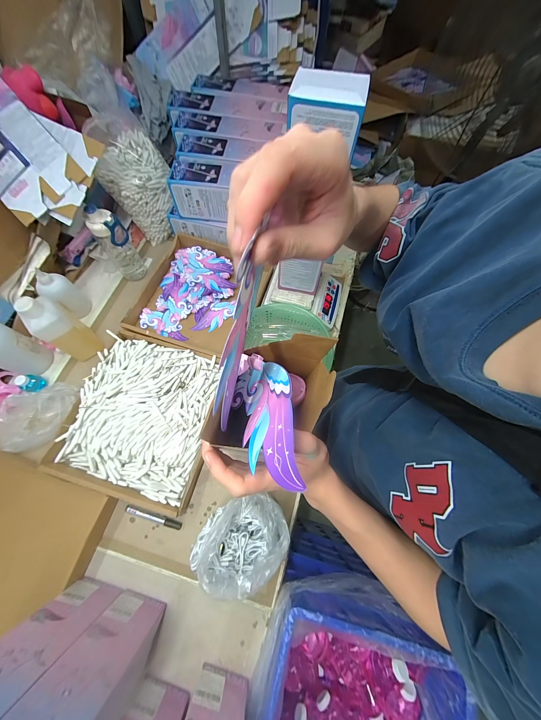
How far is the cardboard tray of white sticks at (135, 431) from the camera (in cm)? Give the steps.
Edge pixels: (159, 345), (114, 485)
Real size ≈ 37.4 cm
Size in pixels = √((159 − 114)² + (485 − 345)²) = 147 px
Focal length ≈ 250 px
Depth = focal length × real size / size in pixels = 250 × 37.4 / 147 = 63.6 cm
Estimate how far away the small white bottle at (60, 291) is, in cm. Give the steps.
Edge pixels: (35, 276), (91, 309)
Real size ≈ 18.4 cm
Size in pixels = √((91 − 35)² + (309 − 276)²) = 65 px
Depth = focal length × real size / size in pixels = 250 × 18.4 / 65 = 70.8 cm
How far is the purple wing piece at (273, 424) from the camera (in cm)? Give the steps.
Edge pixels: (257, 355), (274, 480)
Real size ≈ 11.8 cm
Size in pixels = √((274 − 257)² + (480 − 355)²) = 126 px
Depth = focal length × real size / size in pixels = 250 × 11.8 / 126 = 23.4 cm
